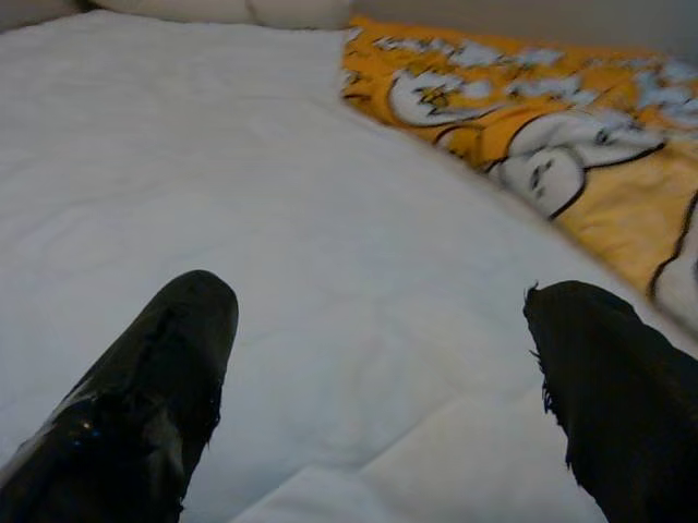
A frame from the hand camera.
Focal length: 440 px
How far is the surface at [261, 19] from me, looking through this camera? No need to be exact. 1120 millimetres
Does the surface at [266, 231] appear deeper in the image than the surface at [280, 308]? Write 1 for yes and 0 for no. 1
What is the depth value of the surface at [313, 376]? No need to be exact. 312 millimetres
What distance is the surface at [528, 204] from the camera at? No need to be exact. 488 millimetres
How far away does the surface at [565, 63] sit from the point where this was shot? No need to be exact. 1024 millimetres
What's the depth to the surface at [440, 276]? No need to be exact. 395 millimetres
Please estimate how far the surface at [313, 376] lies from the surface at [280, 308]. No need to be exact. 66 millimetres
